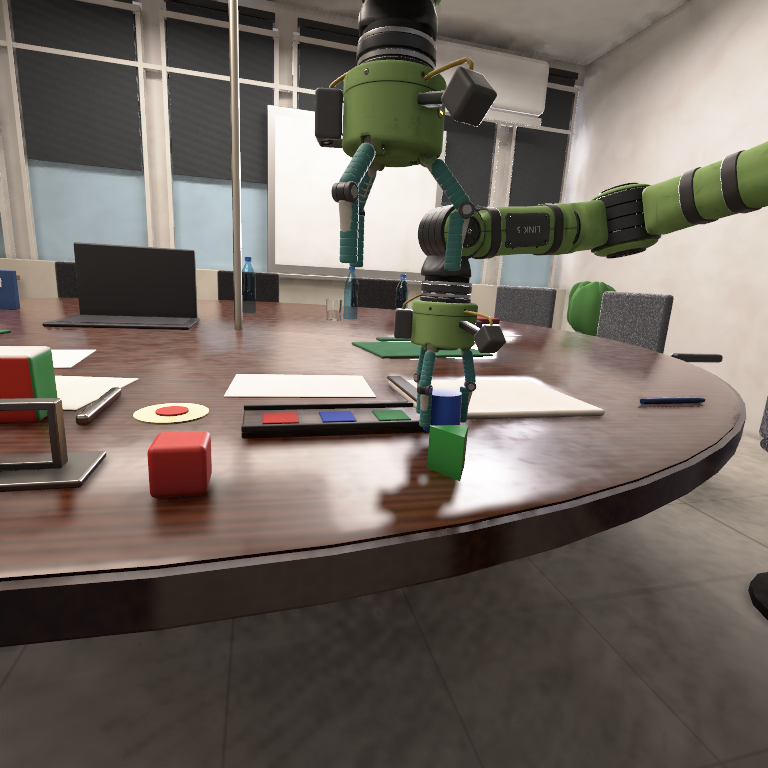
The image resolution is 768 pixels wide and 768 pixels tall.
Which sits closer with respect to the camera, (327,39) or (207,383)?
(207,383)

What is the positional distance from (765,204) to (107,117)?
4.754 m

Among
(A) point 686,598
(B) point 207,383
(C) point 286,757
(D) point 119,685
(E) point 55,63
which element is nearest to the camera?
(B) point 207,383

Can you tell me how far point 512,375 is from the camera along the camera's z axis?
43.35 inches

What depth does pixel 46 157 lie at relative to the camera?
3.800m

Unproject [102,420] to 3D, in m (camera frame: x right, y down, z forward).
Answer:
(-0.382, 0.050, 0.626)

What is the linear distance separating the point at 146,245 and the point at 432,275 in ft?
14.361

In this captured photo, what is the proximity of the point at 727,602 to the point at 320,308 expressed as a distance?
246.1 cm

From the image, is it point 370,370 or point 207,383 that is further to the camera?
point 370,370

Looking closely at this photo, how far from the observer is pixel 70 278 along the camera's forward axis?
2.849 metres

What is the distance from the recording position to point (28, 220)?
3.861 metres

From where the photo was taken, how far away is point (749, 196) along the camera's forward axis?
50.8 cm

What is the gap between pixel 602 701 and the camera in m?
1.094

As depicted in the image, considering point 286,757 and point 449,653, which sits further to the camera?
point 449,653

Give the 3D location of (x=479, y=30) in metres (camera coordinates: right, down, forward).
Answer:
(0.892, -3.303, 4.309)

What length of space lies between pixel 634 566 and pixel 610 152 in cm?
433.2

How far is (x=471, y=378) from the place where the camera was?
599 millimetres

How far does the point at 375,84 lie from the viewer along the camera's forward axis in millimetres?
338

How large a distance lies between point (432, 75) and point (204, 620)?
0.435 m

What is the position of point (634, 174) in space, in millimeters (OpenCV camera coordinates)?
(2309, -1931, 4251)

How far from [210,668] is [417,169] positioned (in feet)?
14.529

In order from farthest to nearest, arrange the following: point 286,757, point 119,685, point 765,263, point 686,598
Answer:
point 765,263 → point 686,598 → point 119,685 → point 286,757

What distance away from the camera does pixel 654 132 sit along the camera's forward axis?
13.235 ft
